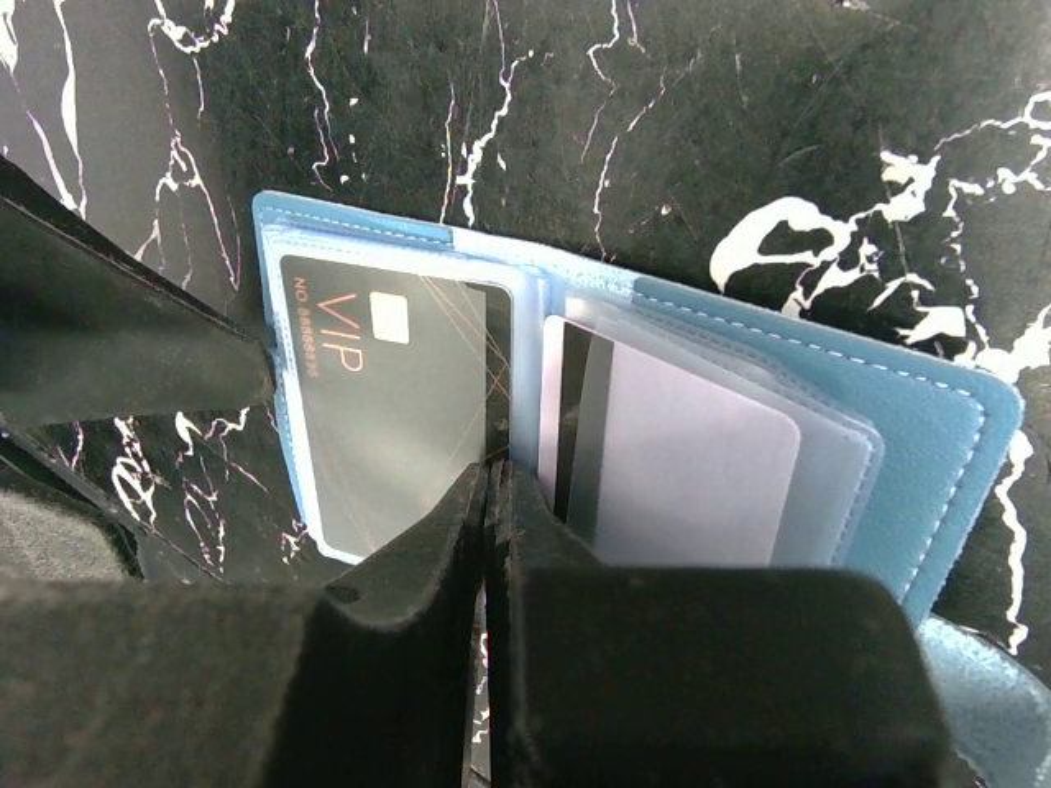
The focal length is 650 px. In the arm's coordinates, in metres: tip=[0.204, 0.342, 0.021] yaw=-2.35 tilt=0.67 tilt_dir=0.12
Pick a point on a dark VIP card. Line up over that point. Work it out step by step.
Dark VIP card: at (403, 353)
Where the gripper would land: (507, 459)
Gap right in the image: about -0.017 m
Gap up in the image: about 0.028 m
Image right, in the arm's axes = (cos(yaw), sin(yaw)) = (cos(-2.35), sin(-2.35)) = (-0.703, -0.711)
Image up, in the arm's axes = (-sin(yaw), cos(yaw)) = (0.711, -0.703)
Move = gap right * image right + gap up * image up = -0.017 * (-0.703, -0.711) + 0.028 * (0.711, -0.703) = (0.032, -0.008) m
Target = tip + move = (0.204, 0.342) + (0.032, -0.008) = (0.236, 0.334) m
Distance to move = sqrt(0.032^2 + (-0.008)^2) = 0.033 m
Lined up before moving (within 0.02 m)? 0.033 >= 0.02, so no
